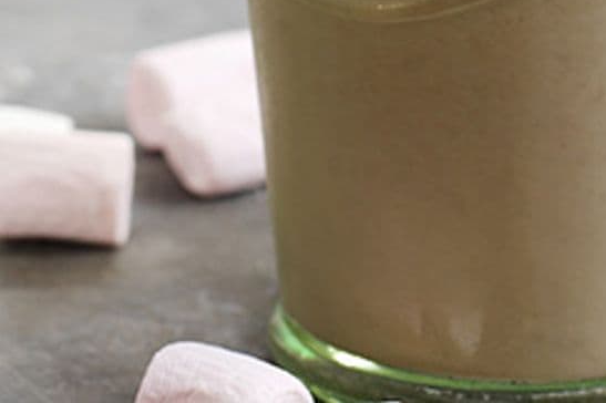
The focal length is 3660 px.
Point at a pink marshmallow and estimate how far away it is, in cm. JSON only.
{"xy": [187, 80], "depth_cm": 50.7}
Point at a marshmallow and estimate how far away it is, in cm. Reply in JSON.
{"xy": [201, 112], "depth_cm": 50.0}
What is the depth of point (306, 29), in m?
0.428
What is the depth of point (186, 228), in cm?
49.1
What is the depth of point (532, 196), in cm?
42.5
